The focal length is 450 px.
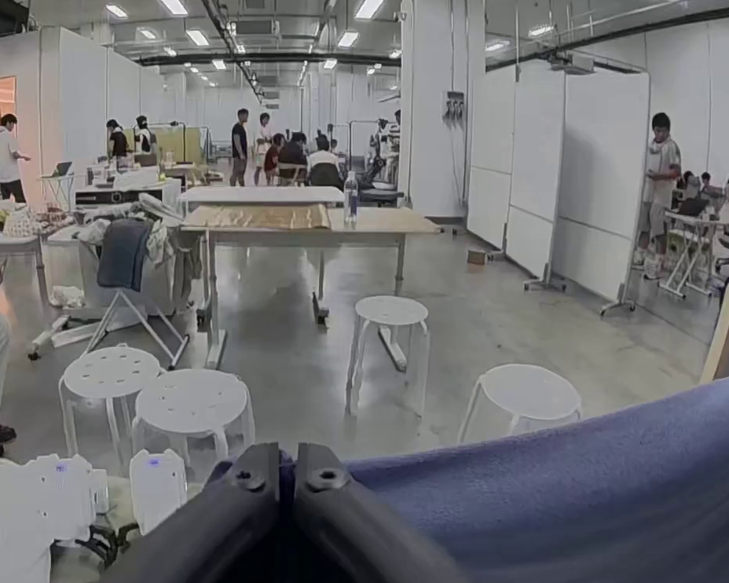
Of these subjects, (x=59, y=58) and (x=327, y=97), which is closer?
(x=59, y=58)

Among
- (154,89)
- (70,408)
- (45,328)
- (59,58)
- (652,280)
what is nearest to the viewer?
(70,408)

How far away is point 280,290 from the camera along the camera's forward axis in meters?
3.429

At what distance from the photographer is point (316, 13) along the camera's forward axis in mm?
6761

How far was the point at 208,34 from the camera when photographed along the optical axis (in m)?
6.273

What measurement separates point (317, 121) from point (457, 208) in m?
2.698

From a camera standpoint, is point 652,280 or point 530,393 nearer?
point 530,393

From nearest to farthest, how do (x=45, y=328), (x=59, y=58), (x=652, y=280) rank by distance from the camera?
1. (x=45, y=328)
2. (x=652, y=280)
3. (x=59, y=58)

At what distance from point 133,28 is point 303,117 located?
3.373m

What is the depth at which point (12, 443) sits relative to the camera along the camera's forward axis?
1.292 meters

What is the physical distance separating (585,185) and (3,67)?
7.592 metres

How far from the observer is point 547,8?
6369 mm

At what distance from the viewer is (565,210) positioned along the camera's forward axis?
364.0 centimetres

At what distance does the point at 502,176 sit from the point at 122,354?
163.58 inches

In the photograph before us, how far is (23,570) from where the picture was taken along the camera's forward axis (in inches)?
18.06

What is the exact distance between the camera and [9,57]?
446.0 centimetres

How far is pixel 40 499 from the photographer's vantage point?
0.535m

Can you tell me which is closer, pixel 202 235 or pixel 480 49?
pixel 202 235

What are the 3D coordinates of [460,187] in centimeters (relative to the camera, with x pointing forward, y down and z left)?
(580.4, -136.5, -131.4)

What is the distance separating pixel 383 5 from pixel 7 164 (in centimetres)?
603.0

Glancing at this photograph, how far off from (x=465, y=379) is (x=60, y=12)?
25.487 ft

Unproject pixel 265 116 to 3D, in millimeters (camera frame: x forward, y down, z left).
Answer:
(6520, -2760, 1518)

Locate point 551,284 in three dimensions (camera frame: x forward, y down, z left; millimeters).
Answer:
(3772, -35, -1668)
